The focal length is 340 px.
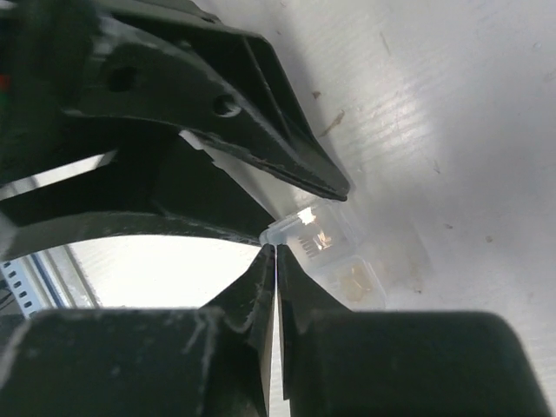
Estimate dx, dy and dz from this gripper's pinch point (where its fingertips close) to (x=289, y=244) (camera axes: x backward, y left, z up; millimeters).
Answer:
(-34, -7, 0)

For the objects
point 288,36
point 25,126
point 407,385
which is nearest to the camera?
point 407,385

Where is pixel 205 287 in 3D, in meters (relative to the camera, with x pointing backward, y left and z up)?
(-0.221, 0.048, -0.050)

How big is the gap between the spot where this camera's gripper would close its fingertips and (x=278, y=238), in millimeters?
24

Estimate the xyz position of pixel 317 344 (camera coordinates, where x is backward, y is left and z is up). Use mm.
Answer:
(-33, -4, -13)

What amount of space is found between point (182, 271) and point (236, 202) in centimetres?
8.7

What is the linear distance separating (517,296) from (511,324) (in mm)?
14

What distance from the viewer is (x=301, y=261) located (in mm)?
186

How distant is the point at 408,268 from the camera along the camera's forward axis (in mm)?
163

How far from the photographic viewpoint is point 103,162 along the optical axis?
0.131 meters

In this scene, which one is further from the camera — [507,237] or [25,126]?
[507,237]

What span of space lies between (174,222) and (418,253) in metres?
0.112

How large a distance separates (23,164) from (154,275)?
0.156 m

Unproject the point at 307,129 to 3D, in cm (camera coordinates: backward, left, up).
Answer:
(-15.5, -1.3, 3.8)

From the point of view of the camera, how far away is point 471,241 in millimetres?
148

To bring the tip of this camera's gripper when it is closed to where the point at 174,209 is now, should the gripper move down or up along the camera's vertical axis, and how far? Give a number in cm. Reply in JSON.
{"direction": "up", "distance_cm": 1.8}

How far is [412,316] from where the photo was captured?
3.4 centimetres

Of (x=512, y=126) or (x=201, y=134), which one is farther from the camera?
(x=512, y=126)

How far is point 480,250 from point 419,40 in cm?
9.4

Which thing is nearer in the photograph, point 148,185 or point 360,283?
point 148,185

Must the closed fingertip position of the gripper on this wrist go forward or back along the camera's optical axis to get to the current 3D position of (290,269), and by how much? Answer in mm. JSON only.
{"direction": "back", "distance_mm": 40}

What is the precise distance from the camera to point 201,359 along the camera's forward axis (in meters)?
0.032

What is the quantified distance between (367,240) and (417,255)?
0.024m

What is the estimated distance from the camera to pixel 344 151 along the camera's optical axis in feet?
0.534

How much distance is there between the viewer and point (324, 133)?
0.165 metres

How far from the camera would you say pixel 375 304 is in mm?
174

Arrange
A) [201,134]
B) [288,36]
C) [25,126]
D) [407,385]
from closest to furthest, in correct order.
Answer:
[407,385]
[25,126]
[201,134]
[288,36]
